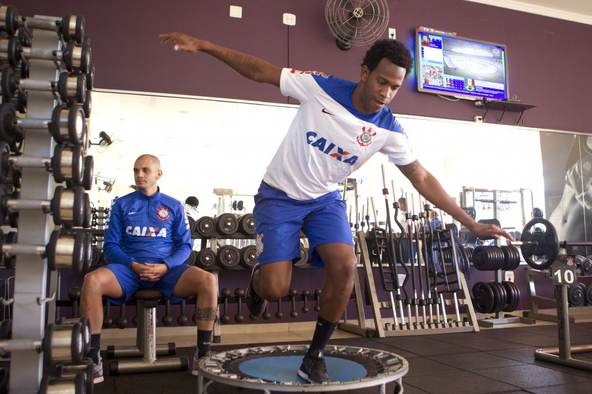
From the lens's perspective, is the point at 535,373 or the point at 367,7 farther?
the point at 367,7

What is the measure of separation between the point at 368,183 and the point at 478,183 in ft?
4.36

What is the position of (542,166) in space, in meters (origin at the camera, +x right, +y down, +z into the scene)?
(2.89, -0.35, 5.52)

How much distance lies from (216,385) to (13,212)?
1258mm

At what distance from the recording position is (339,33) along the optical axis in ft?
15.8

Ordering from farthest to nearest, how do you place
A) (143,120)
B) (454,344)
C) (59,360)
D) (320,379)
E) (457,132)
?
(457,132), (143,120), (454,344), (320,379), (59,360)

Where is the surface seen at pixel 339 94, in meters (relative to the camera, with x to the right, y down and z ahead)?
(0.20, -0.48, 2.20)

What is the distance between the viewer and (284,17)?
4.67 m

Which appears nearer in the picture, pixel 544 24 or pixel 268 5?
pixel 268 5

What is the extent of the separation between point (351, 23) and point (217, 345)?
11.1 feet

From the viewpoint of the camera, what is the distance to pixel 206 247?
13.2ft

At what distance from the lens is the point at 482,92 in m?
5.30

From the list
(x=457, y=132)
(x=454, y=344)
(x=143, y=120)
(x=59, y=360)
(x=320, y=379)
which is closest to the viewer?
(x=59, y=360)

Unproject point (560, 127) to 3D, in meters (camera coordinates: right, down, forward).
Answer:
(3.16, -0.83, 5.63)

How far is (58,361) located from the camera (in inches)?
57.0

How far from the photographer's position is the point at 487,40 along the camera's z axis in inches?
215

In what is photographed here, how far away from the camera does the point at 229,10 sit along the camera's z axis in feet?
14.8

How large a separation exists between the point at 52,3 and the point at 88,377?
366cm

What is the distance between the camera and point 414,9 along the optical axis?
5.21 metres

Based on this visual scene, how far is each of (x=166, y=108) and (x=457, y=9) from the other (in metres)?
3.51

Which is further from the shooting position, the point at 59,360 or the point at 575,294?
the point at 575,294

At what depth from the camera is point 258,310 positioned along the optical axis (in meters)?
2.64

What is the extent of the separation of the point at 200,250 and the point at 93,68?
232 cm
